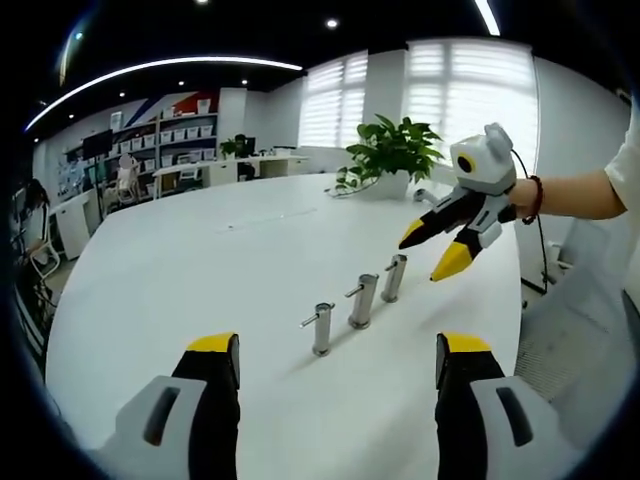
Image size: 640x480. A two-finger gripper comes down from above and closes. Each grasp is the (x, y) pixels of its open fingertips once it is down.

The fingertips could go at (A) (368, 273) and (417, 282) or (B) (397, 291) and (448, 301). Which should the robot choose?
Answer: A

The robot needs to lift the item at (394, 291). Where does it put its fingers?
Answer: [[378, 274], [408, 278]]

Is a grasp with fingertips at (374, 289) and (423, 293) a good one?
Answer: No

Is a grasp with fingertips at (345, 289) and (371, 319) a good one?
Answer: Yes

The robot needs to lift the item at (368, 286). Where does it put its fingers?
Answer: [[344, 290], [373, 317]]

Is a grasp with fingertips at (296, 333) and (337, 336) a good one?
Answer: Yes

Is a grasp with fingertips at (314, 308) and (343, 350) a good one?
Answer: Yes

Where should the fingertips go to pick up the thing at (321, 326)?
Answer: [[308, 313], [335, 350]]

